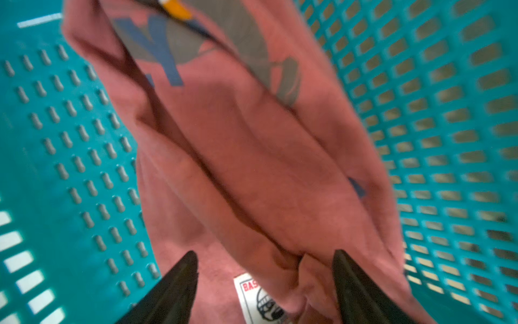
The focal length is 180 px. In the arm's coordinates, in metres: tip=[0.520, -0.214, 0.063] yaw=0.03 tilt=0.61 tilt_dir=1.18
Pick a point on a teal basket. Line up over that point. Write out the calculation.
Teal basket: at (448, 140)
Where the gripper would land: (261, 260)
Gap right in the picture ~ 0.090 m
Gap up in the picture ~ 0.057 m
Picture right, in the arm's axes = (cos(yaw), sin(yaw)) = (cos(0.03), sin(0.03)) = (1.000, 0.030)
Picture up, in the arm's axes = (-sin(yaw), cos(yaw)) = (-0.030, 1.000)
Move = gap right * picture right + gap up * picture up = 0.090 * (1.000, 0.030) + 0.057 * (-0.030, 1.000) = (0.088, 0.060) m
New position = tip + move = (0.520, -0.214) + (0.088, 0.060) = (0.608, -0.154) m
Length of the move = sqrt(0.088**2 + 0.060**2) = 0.107 m
Lined up before the move (within 0.02 m)? 0.107 >= 0.02, so no
